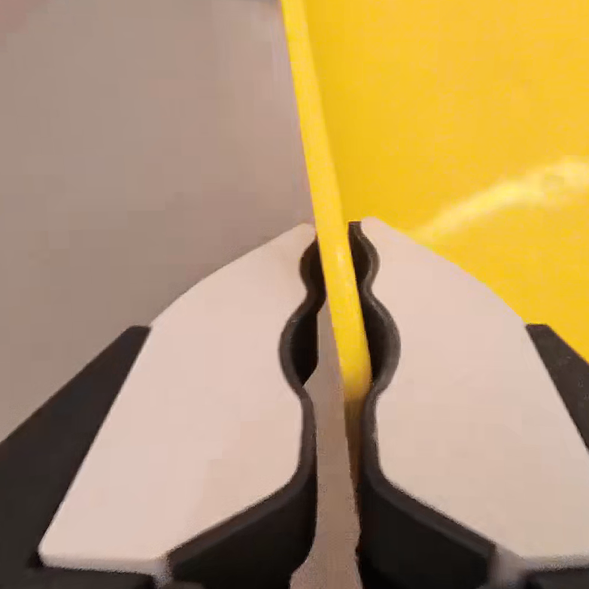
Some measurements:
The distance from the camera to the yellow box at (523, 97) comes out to 24.4 centimeters.
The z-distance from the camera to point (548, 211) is 22.3 centimeters.
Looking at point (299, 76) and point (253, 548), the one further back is point (299, 76).
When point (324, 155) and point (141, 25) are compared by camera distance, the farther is point (141, 25).
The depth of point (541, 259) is 21.5 centimeters.
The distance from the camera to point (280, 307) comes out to 10.0 centimeters.
